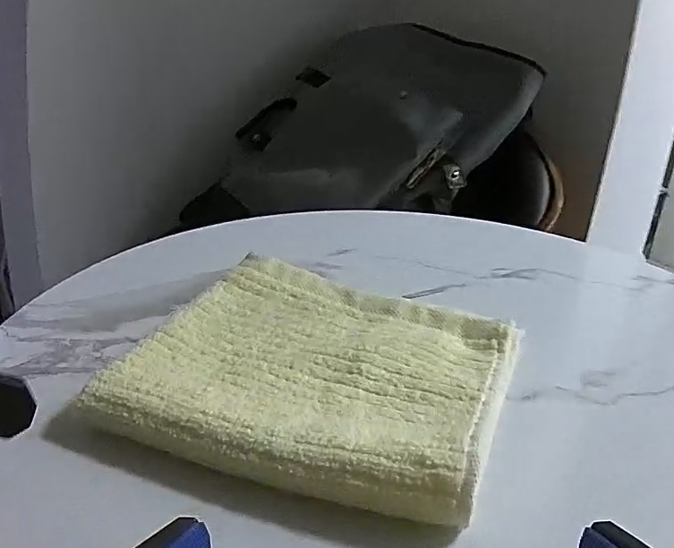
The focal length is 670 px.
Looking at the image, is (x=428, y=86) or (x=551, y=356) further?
(x=428, y=86)

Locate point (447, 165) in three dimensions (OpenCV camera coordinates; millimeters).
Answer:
(137, -139, 824)

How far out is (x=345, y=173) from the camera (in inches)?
33.64

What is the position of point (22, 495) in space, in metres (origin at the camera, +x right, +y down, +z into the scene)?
(-0.123, 0.080, 0.226)

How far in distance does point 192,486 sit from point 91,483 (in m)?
0.04

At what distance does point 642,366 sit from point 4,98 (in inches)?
36.46

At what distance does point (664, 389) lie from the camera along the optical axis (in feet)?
1.11

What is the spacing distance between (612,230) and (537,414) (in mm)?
761

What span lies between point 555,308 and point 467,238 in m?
0.12

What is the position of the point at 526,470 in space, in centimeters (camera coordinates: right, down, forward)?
(8.0, 8.2, 26.4)

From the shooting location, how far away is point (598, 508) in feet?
0.80

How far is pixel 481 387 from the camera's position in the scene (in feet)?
0.98

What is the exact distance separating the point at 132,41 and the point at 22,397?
79.6 centimetres

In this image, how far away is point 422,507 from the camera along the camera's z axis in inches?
8.84

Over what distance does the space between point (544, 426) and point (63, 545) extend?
0.21 meters

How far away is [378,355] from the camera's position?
0.31 m

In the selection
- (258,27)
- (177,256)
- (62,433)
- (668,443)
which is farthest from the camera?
(258,27)

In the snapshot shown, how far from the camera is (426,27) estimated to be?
1048 mm

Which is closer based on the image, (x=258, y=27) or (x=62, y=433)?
(x=62, y=433)

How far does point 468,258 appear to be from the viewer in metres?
0.48

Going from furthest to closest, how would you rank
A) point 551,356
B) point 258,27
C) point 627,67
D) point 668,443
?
point 258,27 > point 627,67 > point 551,356 > point 668,443

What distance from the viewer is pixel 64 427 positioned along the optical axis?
268mm

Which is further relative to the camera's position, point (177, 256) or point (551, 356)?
point (177, 256)
